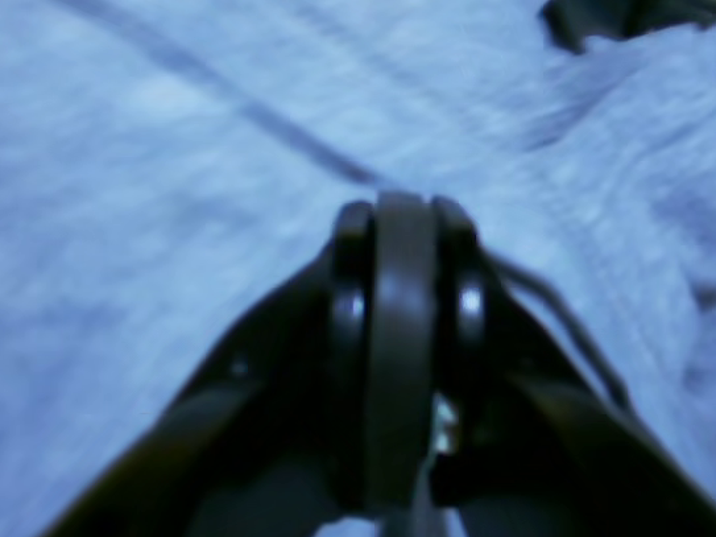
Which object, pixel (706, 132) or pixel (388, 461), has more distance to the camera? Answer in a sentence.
It's pixel (706, 132).
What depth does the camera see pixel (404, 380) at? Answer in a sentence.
The depth is 95 mm.
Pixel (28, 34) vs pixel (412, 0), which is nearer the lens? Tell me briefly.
Going with pixel (28, 34).
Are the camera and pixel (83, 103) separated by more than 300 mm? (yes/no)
No
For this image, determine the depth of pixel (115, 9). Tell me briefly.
Somewhere near 207 mm.
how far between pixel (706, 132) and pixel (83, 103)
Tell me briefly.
Somewhere around 173 mm.
